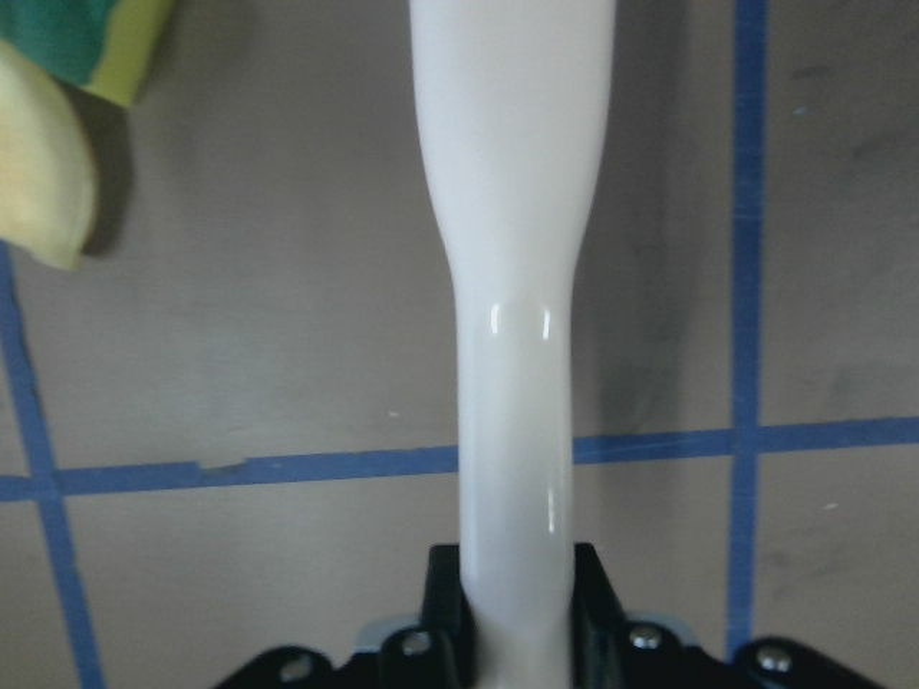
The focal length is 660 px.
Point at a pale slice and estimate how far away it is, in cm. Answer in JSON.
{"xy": [49, 183], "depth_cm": 19.9}
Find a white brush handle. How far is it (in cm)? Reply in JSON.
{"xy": [511, 72], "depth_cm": 11.5}
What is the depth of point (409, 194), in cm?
21.2
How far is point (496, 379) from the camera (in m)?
0.12
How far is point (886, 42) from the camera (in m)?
0.20
